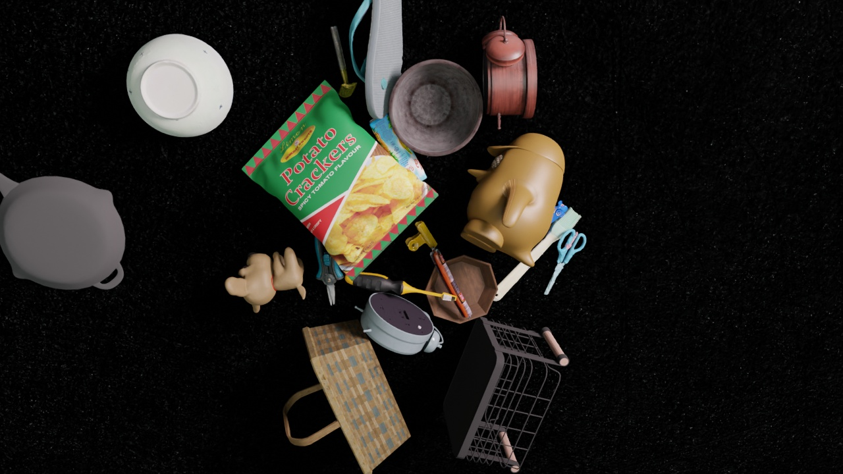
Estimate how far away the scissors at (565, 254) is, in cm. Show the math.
Opposite edges: (586, 237), (543, 293)
Physical span across the view ≈ 12.7 cm
Span in the image = √((586 - 543)² + (293 - 237)²) = 71 px
Focal length ≈ 600 px
Distance = focal length · physical span / span in the image = 600 · 12.7 / 71 = 107.3 cm
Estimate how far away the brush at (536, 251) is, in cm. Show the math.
Opposite edges: (578, 213), (493, 299)
Physical span across the view ≈ 21.7 cm
Span in the image = √((578 - 493)² + (299 - 213)²) = 121 px
Distance = focal length · physical span / span in the image = 600 · 21.7 / 121 = 107.6 cm
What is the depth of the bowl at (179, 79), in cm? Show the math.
Opposite edges: (126, 87), (233, 87)
Physical span across the view ≈ 16.0 cm
Span in the image = 233 - 126 = 107 px
Distance = focal length · physical span / span in the image = 600 · 16.0 / 107 = 89.7 cm
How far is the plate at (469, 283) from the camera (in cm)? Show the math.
Opposite edges: (426, 289), (497, 289)
Physical span across the view ≈ 12.7 cm
Span in the image = 497 - 426 = 71 px
Distance = focal length · physical span / span in the image = 600 · 12.7 / 71 = 107.3 cm
